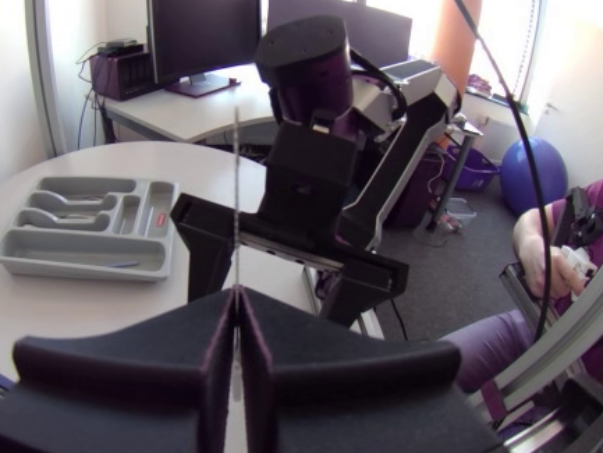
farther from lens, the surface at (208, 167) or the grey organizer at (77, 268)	the surface at (208, 167)
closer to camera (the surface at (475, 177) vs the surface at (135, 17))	the surface at (135, 17)
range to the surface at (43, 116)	65 centimeters
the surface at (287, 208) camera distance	18 centimeters
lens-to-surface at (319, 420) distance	4 centimeters
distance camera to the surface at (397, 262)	20 centimeters
